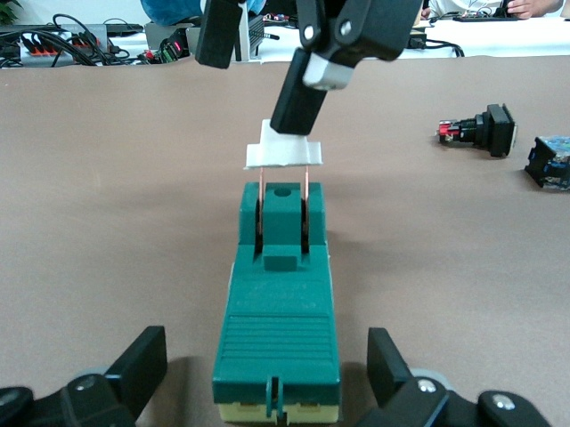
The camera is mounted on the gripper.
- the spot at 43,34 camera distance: 63.1 centimetres.
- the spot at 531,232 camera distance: 22.0 centimetres.
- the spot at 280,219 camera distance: 15.9 centimetres.
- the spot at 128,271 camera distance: 19.6 centimetres.
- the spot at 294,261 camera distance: 15.0 centimetres.
